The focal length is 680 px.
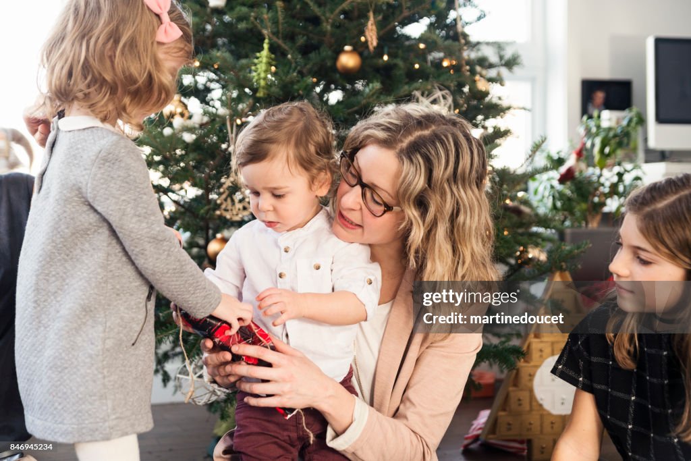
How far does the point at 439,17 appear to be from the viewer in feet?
7.59

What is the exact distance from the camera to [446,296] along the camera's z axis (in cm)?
135

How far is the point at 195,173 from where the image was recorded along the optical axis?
205 cm

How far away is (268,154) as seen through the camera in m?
1.33

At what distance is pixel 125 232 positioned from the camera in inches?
39.9

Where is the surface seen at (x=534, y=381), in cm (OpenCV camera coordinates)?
(68, 54, 246)

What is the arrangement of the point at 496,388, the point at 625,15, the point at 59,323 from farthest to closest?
1. the point at 625,15
2. the point at 496,388
3. the point at 59,323

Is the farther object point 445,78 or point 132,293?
point 445,78

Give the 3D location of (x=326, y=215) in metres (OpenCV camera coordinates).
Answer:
(-0.04, -0.03, 1.44)

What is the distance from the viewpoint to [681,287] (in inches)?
47.7

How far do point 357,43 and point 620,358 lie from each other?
131 cm

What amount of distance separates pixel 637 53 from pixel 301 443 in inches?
156

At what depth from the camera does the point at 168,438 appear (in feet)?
8.88

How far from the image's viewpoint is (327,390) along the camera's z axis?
1.22m

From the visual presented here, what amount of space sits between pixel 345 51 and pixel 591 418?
1.30 meters

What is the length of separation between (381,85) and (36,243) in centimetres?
126

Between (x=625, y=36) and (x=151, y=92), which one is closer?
(x=151, y=92)

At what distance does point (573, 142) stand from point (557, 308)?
209 centimetres

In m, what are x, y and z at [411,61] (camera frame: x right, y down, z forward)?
(0.21, -0.55, 2.23)

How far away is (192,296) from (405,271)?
1.75ft

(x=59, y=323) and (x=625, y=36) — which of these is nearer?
(x=59, y=323)

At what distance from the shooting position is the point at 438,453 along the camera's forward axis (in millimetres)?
2590

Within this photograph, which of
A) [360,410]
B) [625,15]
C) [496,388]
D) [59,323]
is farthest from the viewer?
[625,15]
